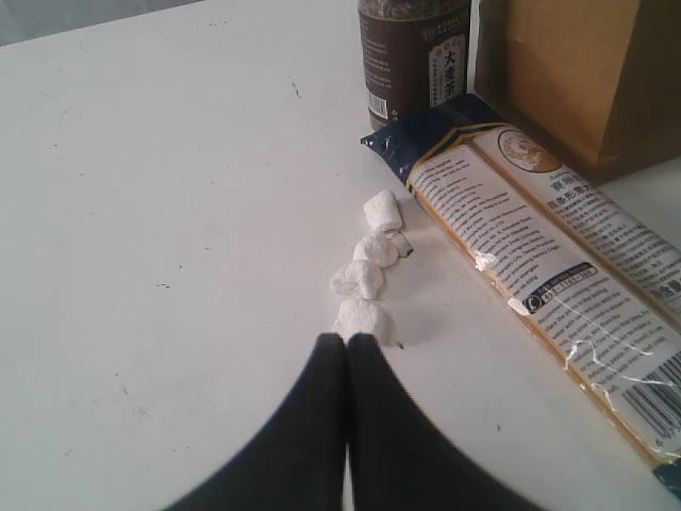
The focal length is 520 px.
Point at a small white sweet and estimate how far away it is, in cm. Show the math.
Position in the image: (360, 279)
Edge pixels: (336, 274), (383, 282)
Size in pixels = sqrt((383 - 336)^2 + (282 - 274)^2) = 48 px
True size ≈ 2.7 cm
Depth = focal length * true size / size in pixels = 520 * 2.7 / 48 = 29.2 cm
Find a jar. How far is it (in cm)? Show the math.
Position in the image: (415, 39)
Edge pixels: (364, 64), (466, 64)
Size in pixels = 466 - 364 = 102 px
True size ≈ 6.9 cm
Depth = focal length * true size / size in pixels = 520 * 6.9 / 102 = 35.2 cm
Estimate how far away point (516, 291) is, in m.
0.263
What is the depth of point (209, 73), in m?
0.507
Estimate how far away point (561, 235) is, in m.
0.273
